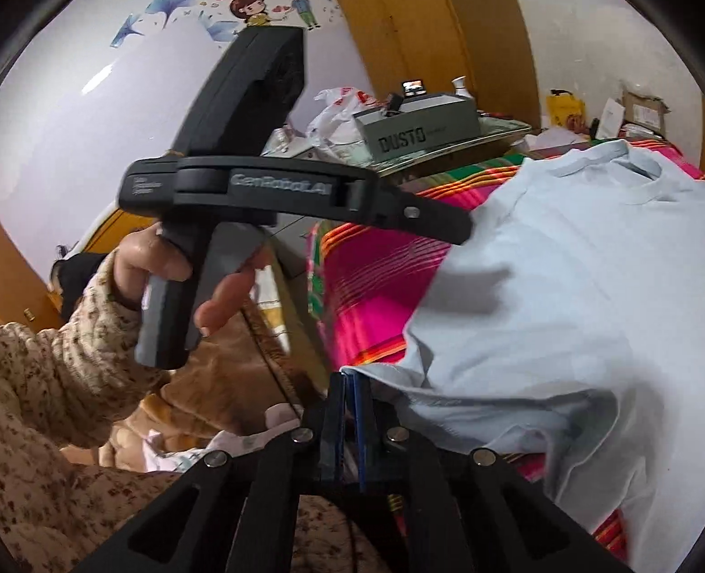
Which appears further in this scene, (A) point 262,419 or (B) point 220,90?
(A) point 262,419

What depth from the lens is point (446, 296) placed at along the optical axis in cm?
16.6

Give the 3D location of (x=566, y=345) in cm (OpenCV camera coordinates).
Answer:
(11.4, 2.8, 11.3)

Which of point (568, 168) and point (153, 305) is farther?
point (568, 168)

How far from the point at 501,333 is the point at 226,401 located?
45.9 centimetres

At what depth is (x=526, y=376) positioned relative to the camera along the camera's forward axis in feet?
0.370

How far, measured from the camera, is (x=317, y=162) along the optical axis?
89 mm

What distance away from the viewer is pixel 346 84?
1359 mm

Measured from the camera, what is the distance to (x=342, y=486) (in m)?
0.062

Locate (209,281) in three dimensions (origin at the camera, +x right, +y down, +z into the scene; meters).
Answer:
(-0.078, -0.004, 0.138)

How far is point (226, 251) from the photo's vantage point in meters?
0.137

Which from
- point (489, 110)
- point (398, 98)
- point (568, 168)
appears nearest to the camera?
point (568, 168)

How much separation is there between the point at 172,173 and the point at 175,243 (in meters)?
0.043

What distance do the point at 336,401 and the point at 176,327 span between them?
105mm

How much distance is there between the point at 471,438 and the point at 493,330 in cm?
6.0

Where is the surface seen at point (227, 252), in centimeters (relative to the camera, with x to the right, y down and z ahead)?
(-6.6, -1.9, 13.7)

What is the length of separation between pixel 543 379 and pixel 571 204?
17.1cm

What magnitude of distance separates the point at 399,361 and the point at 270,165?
0.114m

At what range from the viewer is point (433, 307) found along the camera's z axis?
0.163m

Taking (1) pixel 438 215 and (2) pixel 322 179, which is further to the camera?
(1) pixel 438 215

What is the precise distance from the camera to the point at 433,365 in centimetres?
13.8

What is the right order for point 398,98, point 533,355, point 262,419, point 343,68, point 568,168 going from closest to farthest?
point 533,355, point 568,168, point 262,419, point 398,98, point 343,68

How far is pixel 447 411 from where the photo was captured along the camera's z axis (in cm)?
11.6
